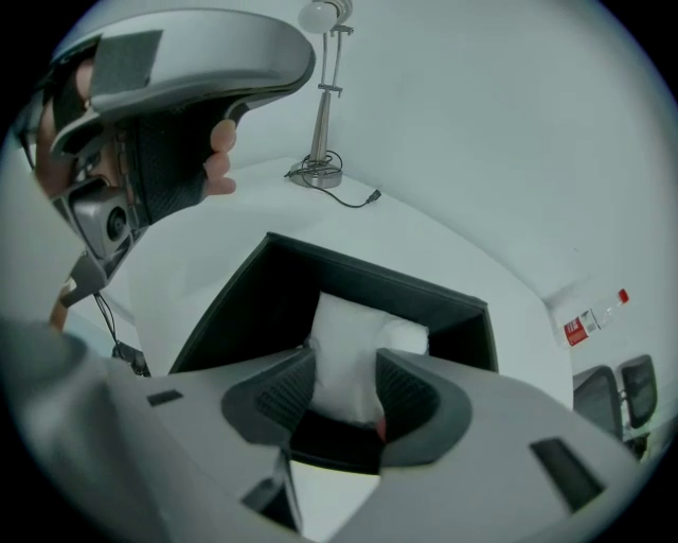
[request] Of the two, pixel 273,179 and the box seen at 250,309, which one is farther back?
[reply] pixel 273,179
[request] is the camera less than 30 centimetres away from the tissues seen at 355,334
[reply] yes
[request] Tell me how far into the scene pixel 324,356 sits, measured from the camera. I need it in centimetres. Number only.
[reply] 11.0
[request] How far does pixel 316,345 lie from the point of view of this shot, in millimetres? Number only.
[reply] 114
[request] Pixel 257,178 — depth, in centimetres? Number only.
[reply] 40.0
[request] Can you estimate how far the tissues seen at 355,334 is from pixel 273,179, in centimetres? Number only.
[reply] 46.6
